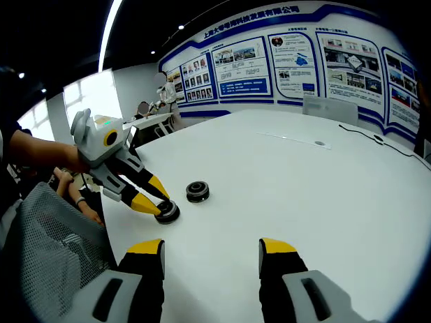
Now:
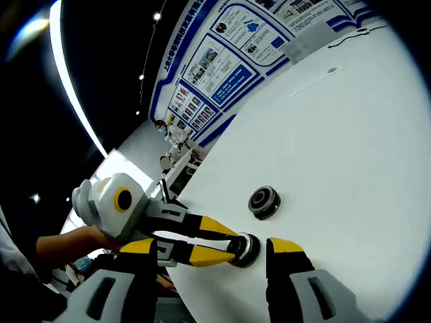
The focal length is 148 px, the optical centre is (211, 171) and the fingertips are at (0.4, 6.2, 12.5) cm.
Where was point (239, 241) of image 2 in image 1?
[168, 204]
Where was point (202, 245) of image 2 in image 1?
[143, 195]
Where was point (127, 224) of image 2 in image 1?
[101, 156]
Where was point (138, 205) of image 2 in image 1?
[115, 146]
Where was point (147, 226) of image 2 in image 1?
[113, 164]
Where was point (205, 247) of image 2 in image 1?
[145, 197]
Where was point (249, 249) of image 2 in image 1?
[171, 213]
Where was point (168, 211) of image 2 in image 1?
[132, 160]
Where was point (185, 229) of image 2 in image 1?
[138, 178]
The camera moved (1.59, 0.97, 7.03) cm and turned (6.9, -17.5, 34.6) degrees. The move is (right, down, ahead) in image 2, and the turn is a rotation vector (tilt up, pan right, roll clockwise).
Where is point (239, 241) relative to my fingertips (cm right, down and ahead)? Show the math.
Match in image 1: (168, 204)
Lens distortion: too large to triangulate
Depth by eye: about 15.5 cm
Right of the camera: about 3.2 cm
Down from the camera: about 8.0 cm
From the fingertips = (right, down, depth) - fingertips = (3.2, 8.0, 15.5) - (0.4, 6.2, 12.5) = (2.8, 1.8, 3.0) cm
Between the fingers? no
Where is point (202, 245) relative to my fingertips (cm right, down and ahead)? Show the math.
Match in image 1: (143, 195)
Lens distortion: too large to triangulate
Depth by eye: about 14.7 cm
Right of the camera: about -1.0 cm
Down from the camera: about 8.1 cm
From the fingertips = (right, down, depth) - fingertips = (-1.0, 8.1, 14.7) - (0.4, 6.2, 12.5) = (-1.4, 1.9, 2.2) cm
Between the fingers? no
